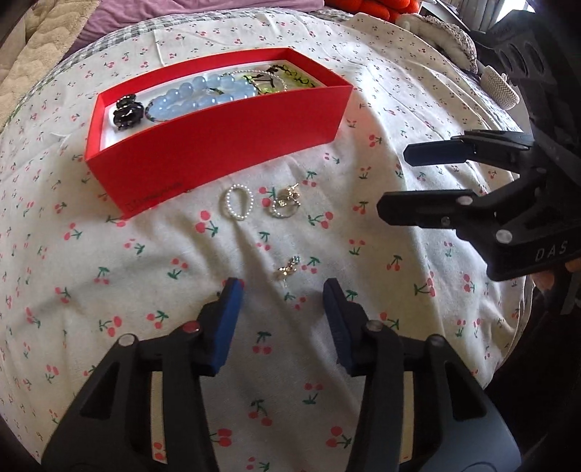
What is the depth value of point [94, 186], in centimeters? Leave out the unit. 12
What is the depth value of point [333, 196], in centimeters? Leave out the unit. 16
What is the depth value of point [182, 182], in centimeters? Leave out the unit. 13
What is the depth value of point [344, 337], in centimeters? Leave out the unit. 8
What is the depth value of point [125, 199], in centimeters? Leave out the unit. 11
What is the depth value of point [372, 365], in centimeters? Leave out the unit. 6
